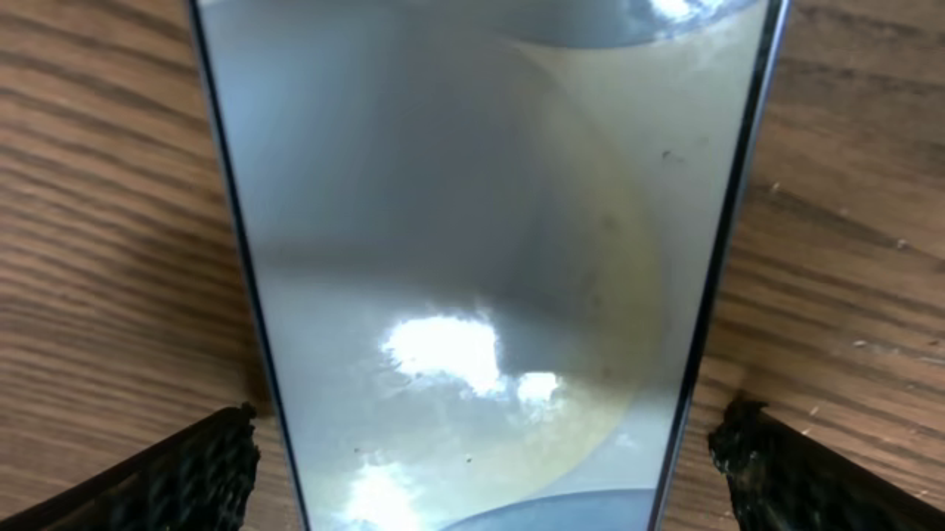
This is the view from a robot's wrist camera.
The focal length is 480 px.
To line the hand up with the phone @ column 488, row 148, how far left or right, and how far up or down?
Answer: Right: 0.1 in; up: 2.2 in.
How far is the phone from me, looking through this camera?
Answer: 2.9 in.
